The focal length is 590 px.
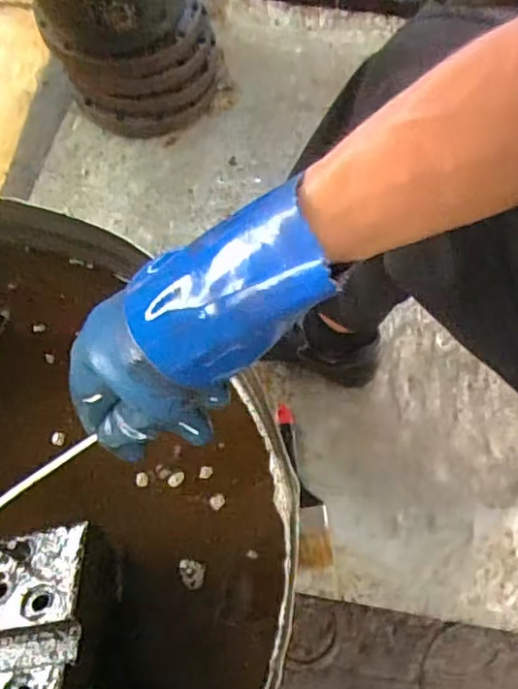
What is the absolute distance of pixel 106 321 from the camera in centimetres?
33.1

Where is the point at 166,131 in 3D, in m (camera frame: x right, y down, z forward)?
(-0.168, -0.389, 1.070)

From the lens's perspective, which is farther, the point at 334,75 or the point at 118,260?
the point at 334,75

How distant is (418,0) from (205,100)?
55.3cm

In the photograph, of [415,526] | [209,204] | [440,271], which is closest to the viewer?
[440,271]

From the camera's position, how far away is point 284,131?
111.0 centimetres

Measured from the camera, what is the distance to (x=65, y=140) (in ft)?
3.446

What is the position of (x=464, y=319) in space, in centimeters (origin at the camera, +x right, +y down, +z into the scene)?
(16.0, -2.0, 45.6)

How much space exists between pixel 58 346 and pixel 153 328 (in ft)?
0.943

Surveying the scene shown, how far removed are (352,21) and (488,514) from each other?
97.7 centimetres

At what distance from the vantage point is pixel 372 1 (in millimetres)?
1264

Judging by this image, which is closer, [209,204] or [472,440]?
[472,440]

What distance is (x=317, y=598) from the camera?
74.6 cm

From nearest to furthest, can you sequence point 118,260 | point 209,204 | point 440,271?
point 440,271 < point 118,260 < point 209,204

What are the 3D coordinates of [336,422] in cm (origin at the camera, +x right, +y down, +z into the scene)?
(10.7, 10.8, 82.6)

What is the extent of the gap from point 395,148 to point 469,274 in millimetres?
160

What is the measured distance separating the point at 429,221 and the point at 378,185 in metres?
0.044

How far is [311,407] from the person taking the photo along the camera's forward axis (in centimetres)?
83.5

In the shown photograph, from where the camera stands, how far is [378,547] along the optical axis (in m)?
0.765

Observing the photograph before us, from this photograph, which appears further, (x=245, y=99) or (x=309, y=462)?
(x=245, y=99)

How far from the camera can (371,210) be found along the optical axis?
303mm

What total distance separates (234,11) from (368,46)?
0.288 m

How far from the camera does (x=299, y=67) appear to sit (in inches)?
46.80
